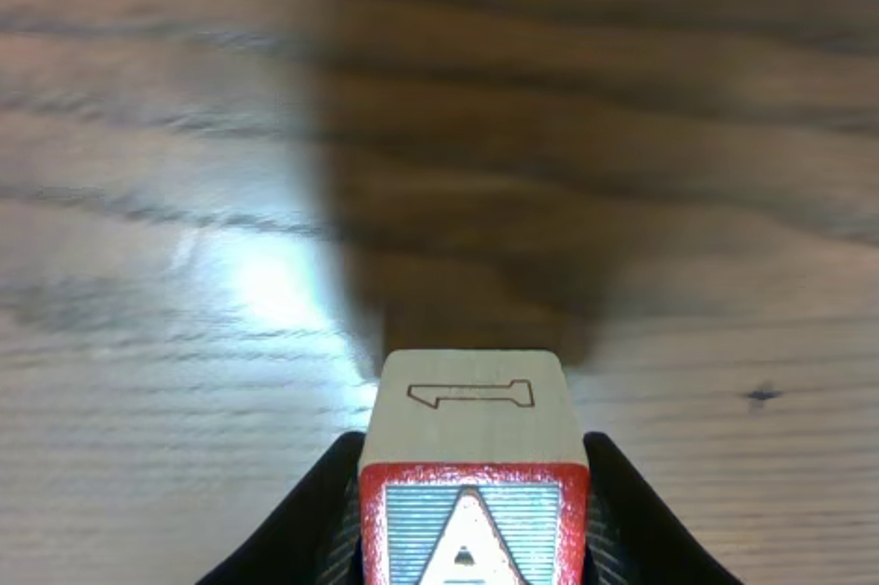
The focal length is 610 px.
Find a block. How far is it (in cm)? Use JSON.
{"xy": [474, 462], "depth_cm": 7.6}
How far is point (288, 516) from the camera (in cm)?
6.6
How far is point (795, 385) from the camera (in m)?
0.11
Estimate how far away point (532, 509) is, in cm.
7.7
